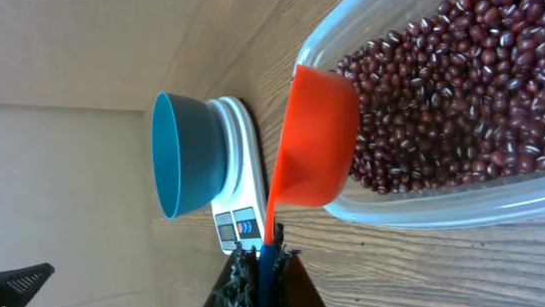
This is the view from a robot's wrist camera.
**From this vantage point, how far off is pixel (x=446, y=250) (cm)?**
20.7 centimeters

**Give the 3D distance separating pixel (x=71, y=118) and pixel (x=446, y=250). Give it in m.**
1.136 meters

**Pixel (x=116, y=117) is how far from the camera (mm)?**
1119 millimeters

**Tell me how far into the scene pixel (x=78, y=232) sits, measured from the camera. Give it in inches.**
40.8 inches

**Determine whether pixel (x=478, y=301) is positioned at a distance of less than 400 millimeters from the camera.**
yep

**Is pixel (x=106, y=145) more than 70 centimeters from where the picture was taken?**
yep

